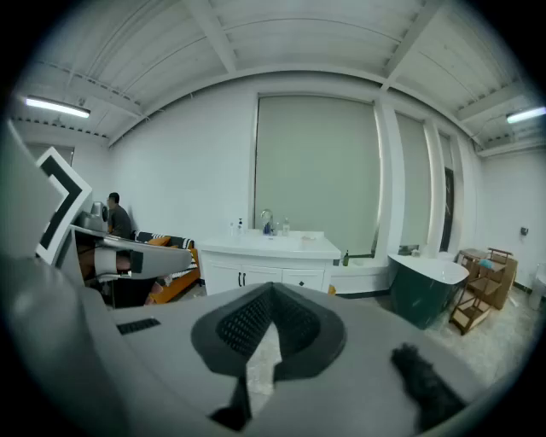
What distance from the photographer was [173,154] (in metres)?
1.340

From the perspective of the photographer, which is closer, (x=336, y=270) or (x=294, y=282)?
(x=294, y=282)

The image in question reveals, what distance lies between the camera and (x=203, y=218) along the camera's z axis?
135.7 centimetres

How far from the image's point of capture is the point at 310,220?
4.662 feet

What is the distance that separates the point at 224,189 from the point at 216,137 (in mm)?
631

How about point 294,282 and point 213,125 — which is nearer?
point 294,282

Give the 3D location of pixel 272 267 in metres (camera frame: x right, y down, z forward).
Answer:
(-0.014, 0.328, 0.836)

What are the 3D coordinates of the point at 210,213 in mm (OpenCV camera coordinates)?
(-713, -56, 1341)

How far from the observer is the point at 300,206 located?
141.1 cm

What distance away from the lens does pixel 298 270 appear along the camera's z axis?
0.819 m

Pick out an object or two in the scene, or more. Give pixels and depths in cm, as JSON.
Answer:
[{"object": "vanity", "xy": [268, 265], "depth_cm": 83.7}]

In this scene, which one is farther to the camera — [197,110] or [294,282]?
[197,110]

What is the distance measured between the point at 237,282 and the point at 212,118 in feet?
5.884

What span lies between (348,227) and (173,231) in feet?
7.212

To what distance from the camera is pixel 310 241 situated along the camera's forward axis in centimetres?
105.0

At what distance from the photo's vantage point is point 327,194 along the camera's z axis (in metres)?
1.372

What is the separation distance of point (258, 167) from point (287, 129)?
0.578 meters

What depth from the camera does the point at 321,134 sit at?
4.260 ft
